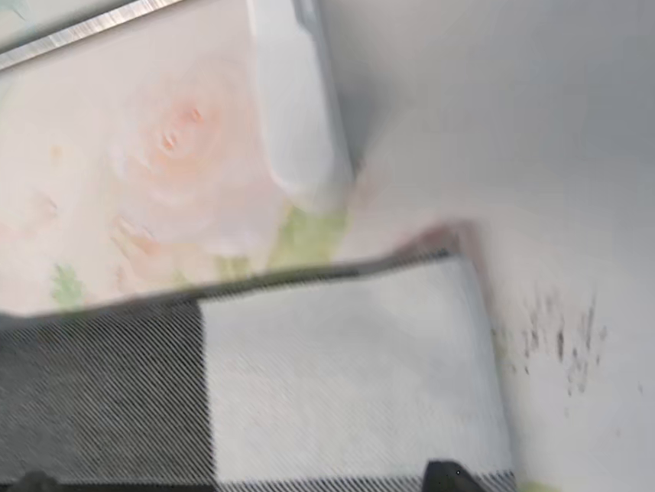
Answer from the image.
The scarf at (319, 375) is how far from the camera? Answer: 8.8 in
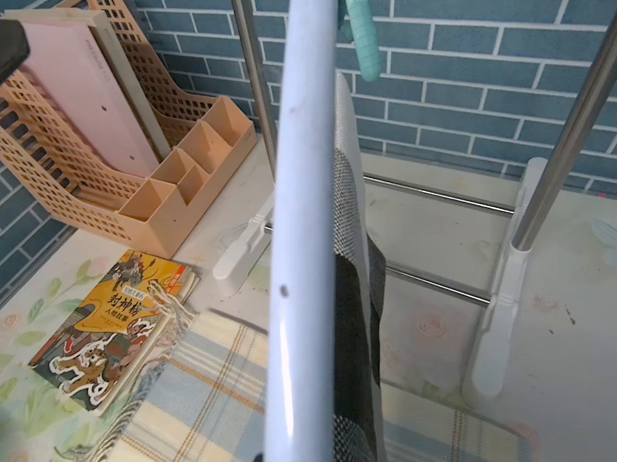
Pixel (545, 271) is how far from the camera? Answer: 21.2 in
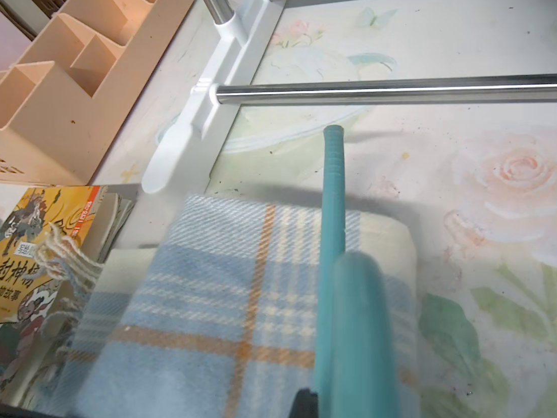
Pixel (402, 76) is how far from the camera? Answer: 12.9 in
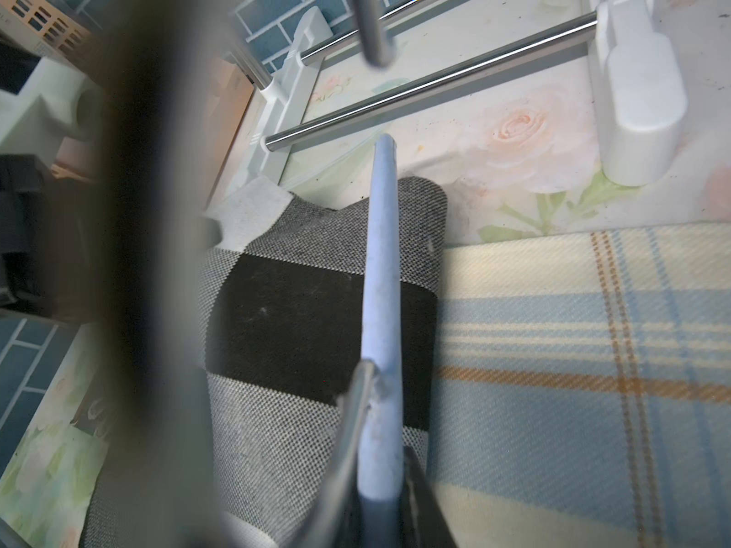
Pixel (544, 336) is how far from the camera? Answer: 6.7 in
